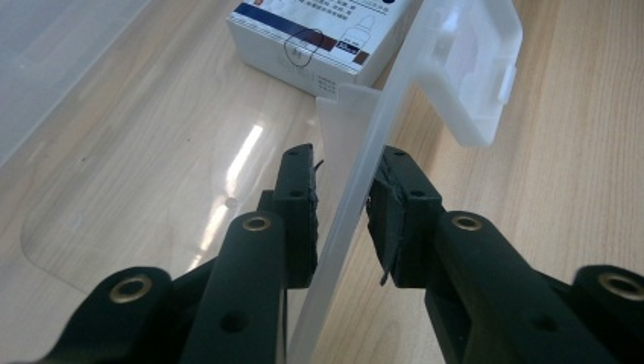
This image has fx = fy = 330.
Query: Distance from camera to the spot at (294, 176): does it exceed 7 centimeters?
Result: yes
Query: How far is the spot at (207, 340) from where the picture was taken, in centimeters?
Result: 5.0
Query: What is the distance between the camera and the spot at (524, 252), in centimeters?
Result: 16.7
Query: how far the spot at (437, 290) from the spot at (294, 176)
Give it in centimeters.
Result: 4.8
